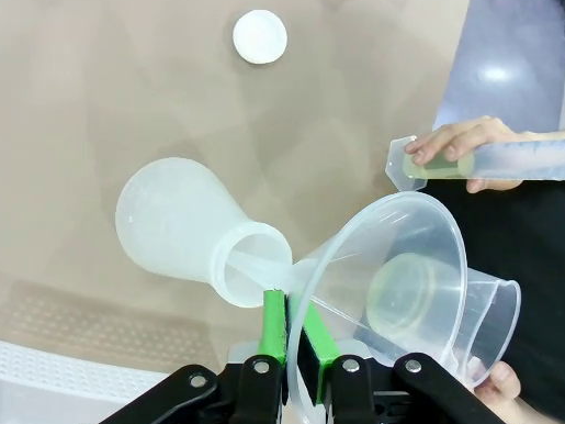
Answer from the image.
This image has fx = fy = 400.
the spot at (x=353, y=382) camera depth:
4 inches
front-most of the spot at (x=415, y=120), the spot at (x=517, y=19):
The spot at (x=415, y=120)
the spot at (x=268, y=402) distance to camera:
3 inches
